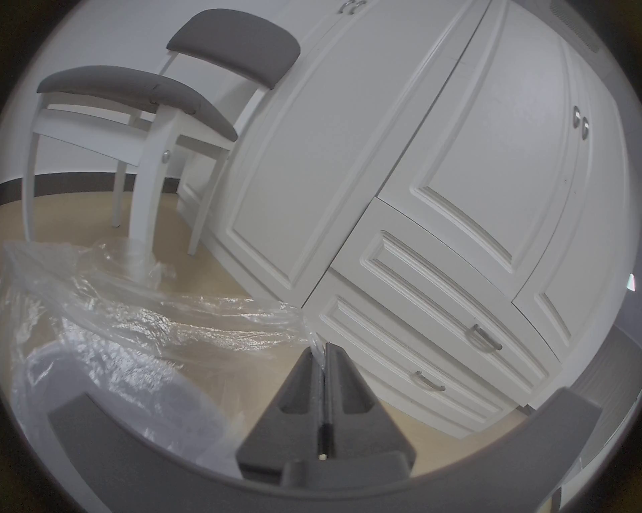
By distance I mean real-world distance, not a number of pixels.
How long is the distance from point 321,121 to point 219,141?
0.798 feet

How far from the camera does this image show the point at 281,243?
1.492 feet

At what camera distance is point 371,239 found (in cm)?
35.3

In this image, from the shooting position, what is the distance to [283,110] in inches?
15.35

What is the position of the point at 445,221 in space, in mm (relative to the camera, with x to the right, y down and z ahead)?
(250, -70, 300)

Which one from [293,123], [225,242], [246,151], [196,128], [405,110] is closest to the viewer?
[196,128]

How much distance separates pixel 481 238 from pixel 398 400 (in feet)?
1.605

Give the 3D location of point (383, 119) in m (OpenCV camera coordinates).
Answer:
(0.137, -0.302, 0.308)

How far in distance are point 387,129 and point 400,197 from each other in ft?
0.510

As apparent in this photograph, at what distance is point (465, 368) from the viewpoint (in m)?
0.304

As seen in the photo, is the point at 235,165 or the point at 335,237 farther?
the point at 235,165

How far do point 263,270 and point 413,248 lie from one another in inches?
15.46

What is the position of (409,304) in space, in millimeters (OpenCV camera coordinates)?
(188, 100, 338)

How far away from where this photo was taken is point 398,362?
1.230 ft

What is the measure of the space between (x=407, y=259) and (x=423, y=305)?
0.107 m

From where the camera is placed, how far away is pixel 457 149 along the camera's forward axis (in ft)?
0.861

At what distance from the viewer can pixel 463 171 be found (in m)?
0.268

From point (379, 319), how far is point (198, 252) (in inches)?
25.41

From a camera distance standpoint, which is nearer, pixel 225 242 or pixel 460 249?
pixel 460 249

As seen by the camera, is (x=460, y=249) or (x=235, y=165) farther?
(x=235, y=165)

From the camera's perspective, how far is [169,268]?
0.431 metres

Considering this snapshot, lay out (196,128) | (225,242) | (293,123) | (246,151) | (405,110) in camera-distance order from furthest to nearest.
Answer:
(225,242) > (246,151) > (293,123) > (405,110) > (196,128)

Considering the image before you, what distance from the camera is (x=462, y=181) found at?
0.273 m
